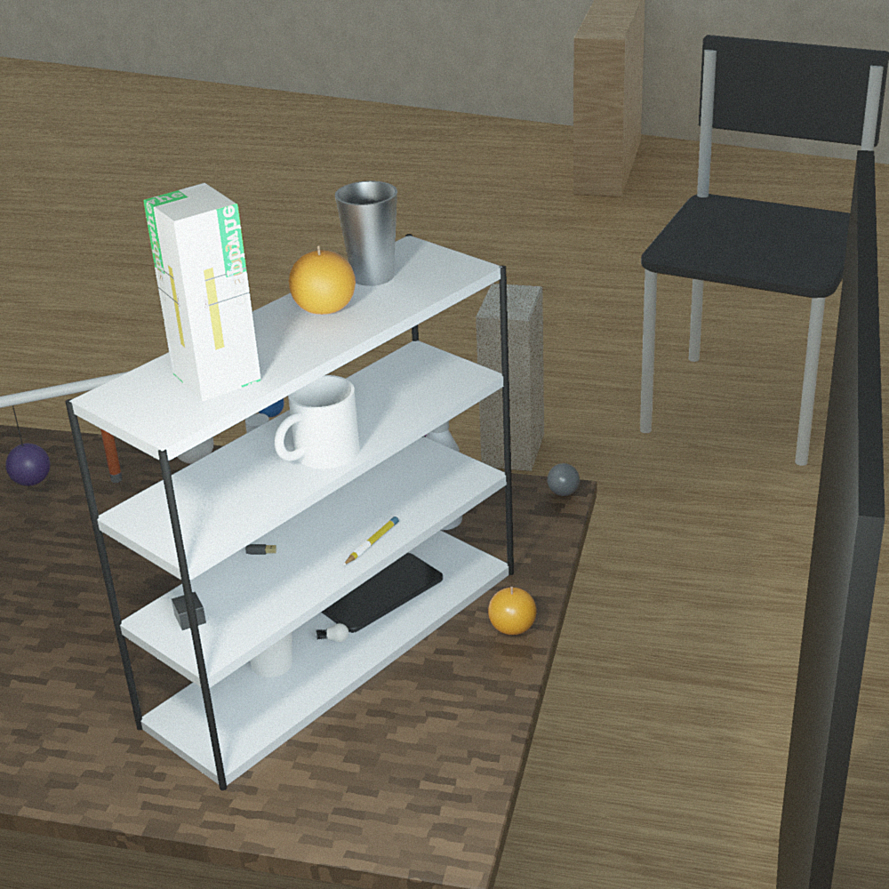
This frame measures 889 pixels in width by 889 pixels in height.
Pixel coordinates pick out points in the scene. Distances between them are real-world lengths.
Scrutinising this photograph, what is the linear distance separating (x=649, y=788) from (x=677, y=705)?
22.1 cm

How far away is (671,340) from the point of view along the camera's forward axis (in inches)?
151.34

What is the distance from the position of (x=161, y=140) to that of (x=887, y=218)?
8.637ft

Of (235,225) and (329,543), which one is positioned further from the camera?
(329,543)

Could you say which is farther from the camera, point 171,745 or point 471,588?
point 471,588

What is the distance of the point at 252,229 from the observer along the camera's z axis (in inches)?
181.05

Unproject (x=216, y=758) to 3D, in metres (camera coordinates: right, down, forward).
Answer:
(-0.250, 0.345, 1.568)

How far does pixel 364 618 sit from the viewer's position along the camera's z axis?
1.804 meters

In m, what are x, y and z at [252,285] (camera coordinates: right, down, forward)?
(-0.573, -0.472, 4.250)

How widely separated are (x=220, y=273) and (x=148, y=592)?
663 millimetres

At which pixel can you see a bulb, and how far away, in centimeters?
[333,633], 176.7 centimeters

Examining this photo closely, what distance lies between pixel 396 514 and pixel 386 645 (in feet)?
0.541

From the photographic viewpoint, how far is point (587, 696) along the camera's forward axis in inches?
105.89

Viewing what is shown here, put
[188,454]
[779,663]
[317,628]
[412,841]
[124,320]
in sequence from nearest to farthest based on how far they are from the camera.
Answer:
[412,841] < [317,628] < [188,454] < [779,663] < [124,320]

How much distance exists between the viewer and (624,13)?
4619 mm

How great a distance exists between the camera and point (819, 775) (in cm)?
132.7

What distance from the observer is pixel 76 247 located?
4.544 meters

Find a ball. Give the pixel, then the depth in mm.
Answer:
(563, 479), 2020 mm

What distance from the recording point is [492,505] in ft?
6.687
